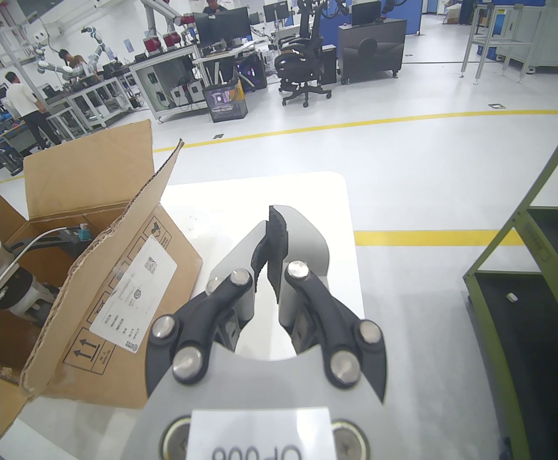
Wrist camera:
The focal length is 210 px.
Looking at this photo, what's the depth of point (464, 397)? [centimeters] Roughly 58.1 centimeters from the viewpoint.
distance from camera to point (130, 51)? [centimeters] That's 388.7 centimeters.
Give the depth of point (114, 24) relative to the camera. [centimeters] It's 366.1 centimeters away.
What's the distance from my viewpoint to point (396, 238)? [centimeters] Roughly 101.3 centimeters from the viewpoint.
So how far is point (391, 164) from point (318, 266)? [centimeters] They're about 160.1 centimeters apart.
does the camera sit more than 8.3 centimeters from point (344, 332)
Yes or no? no
